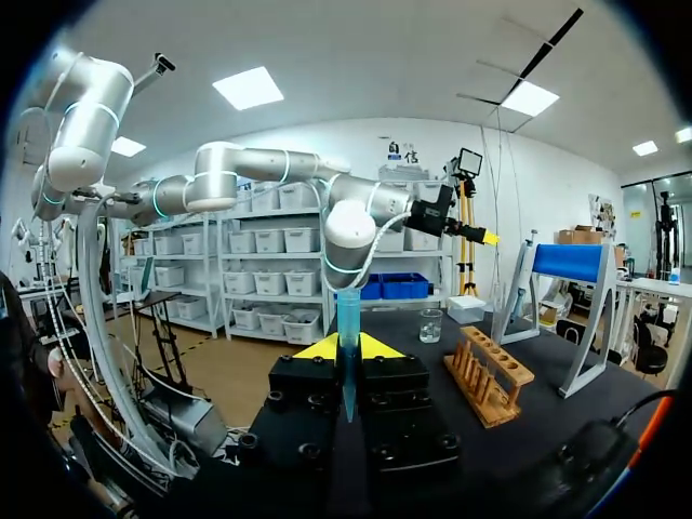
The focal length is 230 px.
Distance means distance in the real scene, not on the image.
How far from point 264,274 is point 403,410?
7.317 ft

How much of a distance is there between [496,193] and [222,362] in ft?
11.765

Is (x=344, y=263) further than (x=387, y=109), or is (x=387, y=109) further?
(x=387, y=109)

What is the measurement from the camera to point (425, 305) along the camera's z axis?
7.926ft

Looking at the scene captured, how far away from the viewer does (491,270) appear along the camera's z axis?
244.4 cm

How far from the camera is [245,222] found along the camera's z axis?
8.451 ft

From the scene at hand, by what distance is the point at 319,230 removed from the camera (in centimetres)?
226.2

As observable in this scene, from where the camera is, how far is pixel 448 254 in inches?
77.17

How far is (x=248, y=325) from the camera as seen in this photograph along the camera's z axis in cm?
219.8

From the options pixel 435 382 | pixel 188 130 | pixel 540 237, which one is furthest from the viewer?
pixel 540 237

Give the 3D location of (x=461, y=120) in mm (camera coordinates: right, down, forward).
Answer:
(1452, -1735, 2377)

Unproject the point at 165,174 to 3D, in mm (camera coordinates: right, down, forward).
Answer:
(-3163, -1334, 2778)

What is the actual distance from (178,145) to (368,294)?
3500 millimetres

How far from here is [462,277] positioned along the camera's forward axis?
183.1 centimetres

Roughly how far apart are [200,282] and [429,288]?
2.892 metres

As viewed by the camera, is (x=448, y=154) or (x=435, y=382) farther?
(x=448, y=154)

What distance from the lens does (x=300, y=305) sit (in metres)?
2.419

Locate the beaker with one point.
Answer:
(431, 325)
